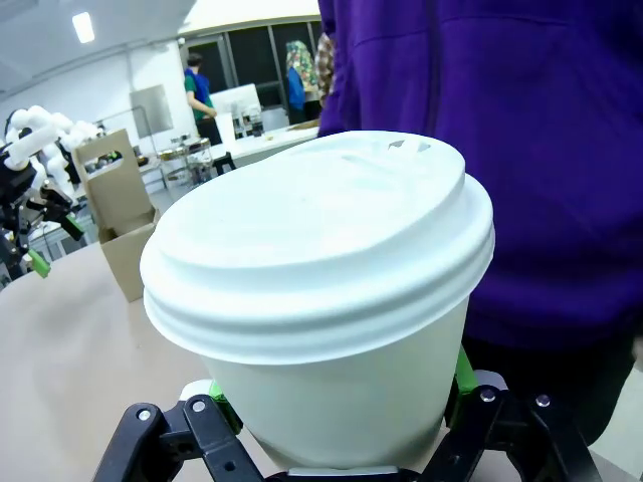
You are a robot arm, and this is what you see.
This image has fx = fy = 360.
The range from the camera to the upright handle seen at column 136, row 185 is 49 centimeters.
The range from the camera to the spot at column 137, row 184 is 49 centimeters.
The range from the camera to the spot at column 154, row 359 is 33 centimeters.
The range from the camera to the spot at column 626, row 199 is 15 centimeters.
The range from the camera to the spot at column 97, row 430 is 25 centimeters.
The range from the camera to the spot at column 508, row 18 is 16 centimeters.
